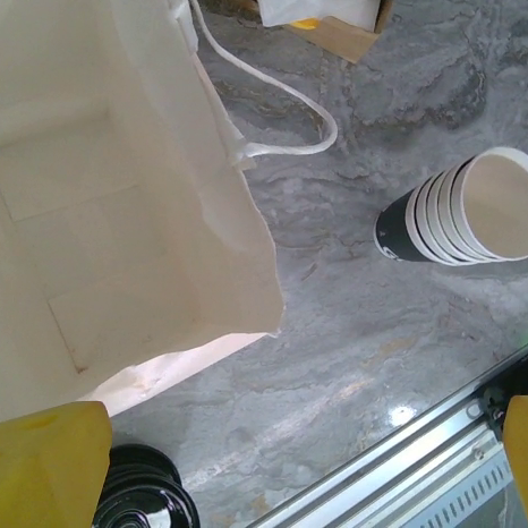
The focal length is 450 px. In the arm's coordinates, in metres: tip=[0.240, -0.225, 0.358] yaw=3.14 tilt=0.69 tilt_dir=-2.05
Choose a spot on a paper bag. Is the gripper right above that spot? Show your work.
Paper bag: pixel (103, 245)
Spot straight below the gripper: (174, 348)
Gap right in the picture ≈ -0.066 m
Gap up in the picture ≈ 0.093 m
Picture right, in the arm's axes = (cos(yaw), sin(yaw)) = (cos(3.14), sin(3.14)) = (-1.000, 0.002)
Picture up, in the arm's axes = (-sin(yaw), cos(yaw)) = (-0.002, -1.000)
Move = gap right × picture right + gap up × picture up = -0.066 × (-1.000, 0.002) + 0.093 × (-0.002, -1.000) = (0.066, -0.093) m
New position = tip + move = (0.240, -0.225) + (0.066, -0.093) = (0.306, -0.318) m
Length of the move = √(0.066² + (-0.093)²) = 0.114 m
Lined up (within 0.02 m)? 0.114 ≥ 0.02, so no
